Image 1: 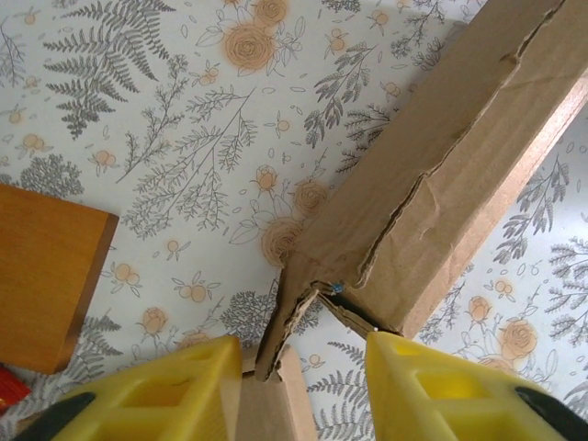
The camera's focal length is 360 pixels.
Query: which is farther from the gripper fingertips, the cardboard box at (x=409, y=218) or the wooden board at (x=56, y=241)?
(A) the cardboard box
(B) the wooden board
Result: B
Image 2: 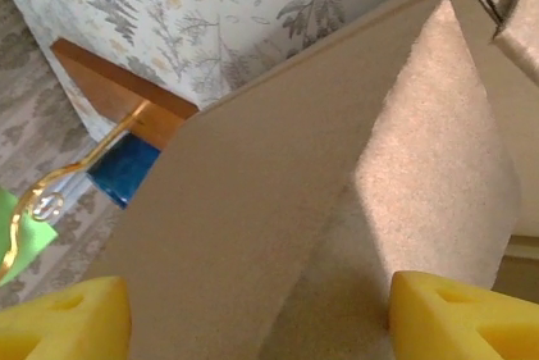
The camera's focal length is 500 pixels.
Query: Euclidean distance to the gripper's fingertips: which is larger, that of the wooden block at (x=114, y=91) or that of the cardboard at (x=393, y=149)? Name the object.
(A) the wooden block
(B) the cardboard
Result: A
